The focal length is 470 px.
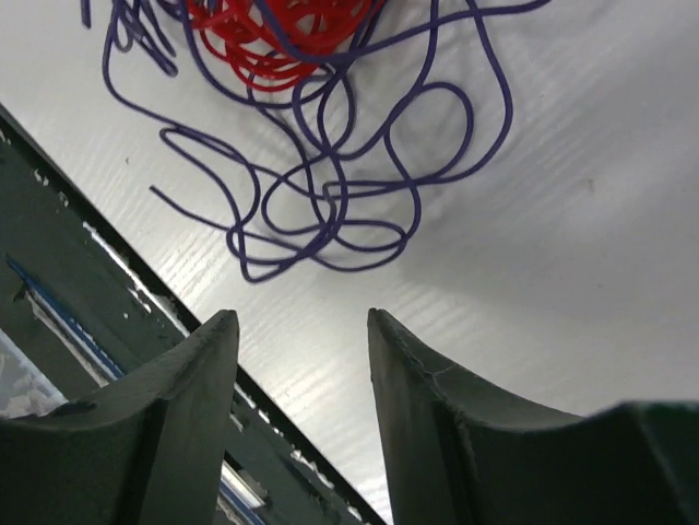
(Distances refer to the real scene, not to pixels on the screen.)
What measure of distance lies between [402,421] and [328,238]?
0.283 ft

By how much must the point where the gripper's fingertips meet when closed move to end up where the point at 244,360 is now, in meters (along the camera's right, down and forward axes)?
(-0.032, 0.027, 0.060)

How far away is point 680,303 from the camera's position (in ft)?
0.465

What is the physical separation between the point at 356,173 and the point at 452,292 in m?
0.051

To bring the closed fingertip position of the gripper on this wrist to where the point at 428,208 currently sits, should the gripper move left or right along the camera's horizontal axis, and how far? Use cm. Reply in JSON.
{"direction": "right", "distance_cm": 4.1}

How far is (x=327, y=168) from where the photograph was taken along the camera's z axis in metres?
0.161

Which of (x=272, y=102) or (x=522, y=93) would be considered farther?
(x=272, y=102)

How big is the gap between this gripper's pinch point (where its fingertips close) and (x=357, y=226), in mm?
38

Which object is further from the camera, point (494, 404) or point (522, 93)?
point (522, 93)

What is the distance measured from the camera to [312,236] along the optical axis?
17.3 cm

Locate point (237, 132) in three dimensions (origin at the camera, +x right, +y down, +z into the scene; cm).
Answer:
(-4.0, -4.6, 16.6)

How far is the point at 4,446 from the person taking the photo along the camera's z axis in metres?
0.038

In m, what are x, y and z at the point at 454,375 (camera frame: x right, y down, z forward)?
(0.020, 0.022, 0.093)

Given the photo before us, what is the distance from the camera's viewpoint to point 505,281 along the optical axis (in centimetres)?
15.6

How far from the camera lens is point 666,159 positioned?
0.424 feet

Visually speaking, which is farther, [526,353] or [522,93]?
[526,353]

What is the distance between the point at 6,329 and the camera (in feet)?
0.843

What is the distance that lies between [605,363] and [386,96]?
0.108 metres

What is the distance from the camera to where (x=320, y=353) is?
0.632 ft

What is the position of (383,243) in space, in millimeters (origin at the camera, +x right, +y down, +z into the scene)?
(11, -7, 164)

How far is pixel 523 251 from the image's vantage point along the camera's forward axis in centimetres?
15.0

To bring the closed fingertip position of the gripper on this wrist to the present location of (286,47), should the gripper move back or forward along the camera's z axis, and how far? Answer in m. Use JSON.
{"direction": "back", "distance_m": 0.026}

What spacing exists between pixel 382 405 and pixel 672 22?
11.5 centimetres

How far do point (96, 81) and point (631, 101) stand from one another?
0.182m

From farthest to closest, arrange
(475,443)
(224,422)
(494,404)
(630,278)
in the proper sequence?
(630,278) > (224,422) > (494,404) > (475,443)

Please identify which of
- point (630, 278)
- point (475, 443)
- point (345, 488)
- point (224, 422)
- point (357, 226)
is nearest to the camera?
point (475, 443)

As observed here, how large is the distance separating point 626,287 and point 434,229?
0.057 m
